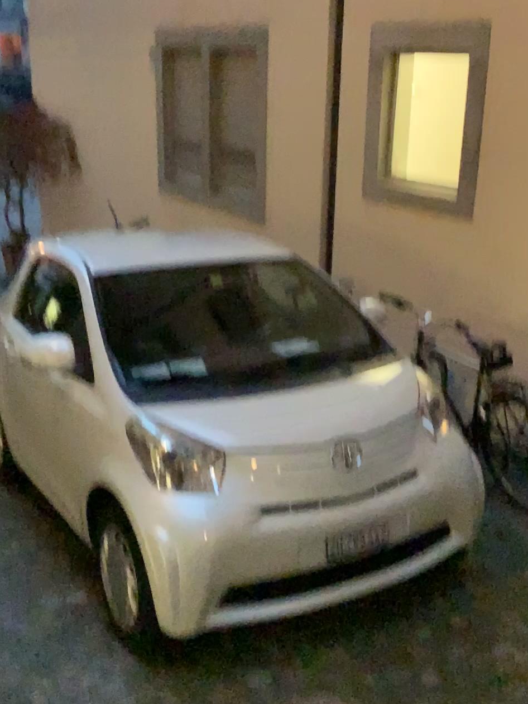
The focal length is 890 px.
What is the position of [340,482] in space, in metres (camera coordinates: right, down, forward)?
(0.30, 0.52, 3.53)

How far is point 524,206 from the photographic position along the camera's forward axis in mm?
4922

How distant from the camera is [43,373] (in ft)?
12.6

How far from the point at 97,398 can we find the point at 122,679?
42.6 inches

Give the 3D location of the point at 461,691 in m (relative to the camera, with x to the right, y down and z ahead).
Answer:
(0.74, 1.26, 3.29)

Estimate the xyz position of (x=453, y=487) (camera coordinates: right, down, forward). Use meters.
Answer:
(0.85, 0.60, 3.94)

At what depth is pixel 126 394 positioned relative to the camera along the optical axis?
12.2 feet

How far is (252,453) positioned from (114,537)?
2.27 feet

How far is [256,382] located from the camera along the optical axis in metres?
3.88

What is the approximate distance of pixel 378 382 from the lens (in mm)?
3939

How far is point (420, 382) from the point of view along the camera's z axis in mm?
4169

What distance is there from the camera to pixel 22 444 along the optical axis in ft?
14.7

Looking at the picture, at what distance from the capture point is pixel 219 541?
3.33 metres

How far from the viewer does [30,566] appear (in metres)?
4.23
